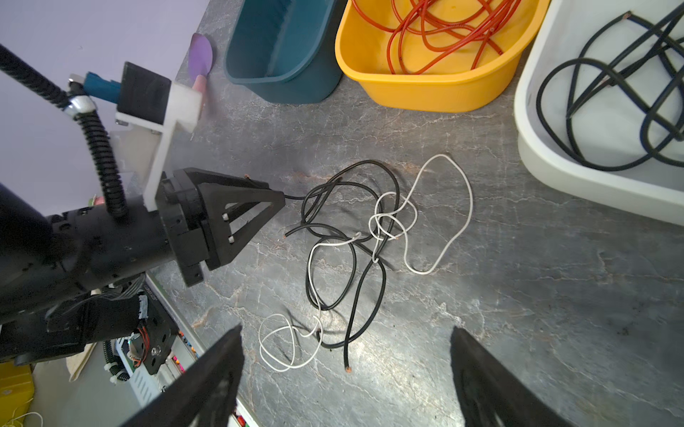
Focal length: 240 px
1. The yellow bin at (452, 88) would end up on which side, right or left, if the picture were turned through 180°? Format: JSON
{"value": "left"}
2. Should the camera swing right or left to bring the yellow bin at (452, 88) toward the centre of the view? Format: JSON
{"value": "right"}
